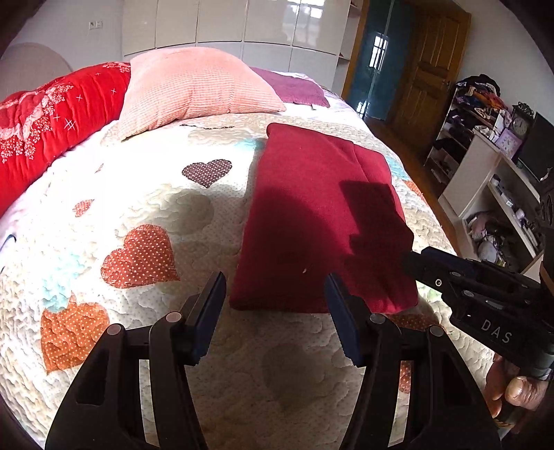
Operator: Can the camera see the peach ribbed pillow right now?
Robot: Yes.
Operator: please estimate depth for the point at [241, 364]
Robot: The range from the camera to the point at [241, 364] is 6 inches.
